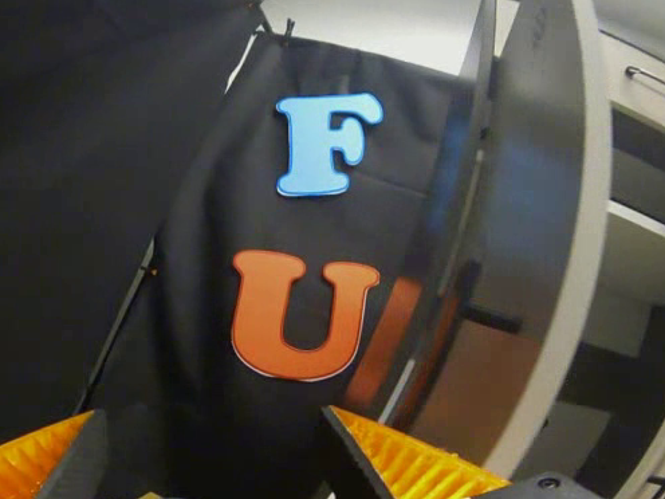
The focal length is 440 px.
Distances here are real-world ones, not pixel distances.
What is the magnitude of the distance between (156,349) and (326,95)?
881mm

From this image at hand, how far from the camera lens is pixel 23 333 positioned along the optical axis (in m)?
0.59

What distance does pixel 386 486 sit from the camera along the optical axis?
0.10m

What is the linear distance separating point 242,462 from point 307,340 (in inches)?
13.16

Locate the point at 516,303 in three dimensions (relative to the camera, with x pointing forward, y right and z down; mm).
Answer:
(217, 101, 33)

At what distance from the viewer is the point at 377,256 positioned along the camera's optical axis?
3.240 feet

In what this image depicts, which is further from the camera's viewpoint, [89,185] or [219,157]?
[219,157]

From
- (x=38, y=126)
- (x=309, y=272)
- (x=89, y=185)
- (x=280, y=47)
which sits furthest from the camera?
(x=280, y=47)

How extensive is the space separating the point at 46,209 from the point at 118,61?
0.34m

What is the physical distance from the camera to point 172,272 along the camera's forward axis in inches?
35.23

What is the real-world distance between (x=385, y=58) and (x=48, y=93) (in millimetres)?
979

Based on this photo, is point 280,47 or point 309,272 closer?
point 309,272

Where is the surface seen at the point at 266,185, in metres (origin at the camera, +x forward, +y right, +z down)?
(1.012, -0.157, -0.174)

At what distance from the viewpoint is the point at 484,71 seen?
44.6 cm

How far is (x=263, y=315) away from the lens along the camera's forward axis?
0.89 metres

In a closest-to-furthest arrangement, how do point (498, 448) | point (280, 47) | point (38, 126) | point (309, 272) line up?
1. point (498, 448)
2. point (38, 126)
3. point (309, 272)
4. point (280, 47)

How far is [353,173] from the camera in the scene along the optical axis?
3.488 ft

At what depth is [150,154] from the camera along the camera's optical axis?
0.83m

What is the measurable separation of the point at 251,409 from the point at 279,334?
0.19m

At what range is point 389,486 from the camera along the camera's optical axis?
10.4 centimetres

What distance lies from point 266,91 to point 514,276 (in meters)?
1.07

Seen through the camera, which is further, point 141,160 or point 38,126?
point 141,160

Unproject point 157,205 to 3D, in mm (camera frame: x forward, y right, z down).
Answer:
(909, -394, -112)
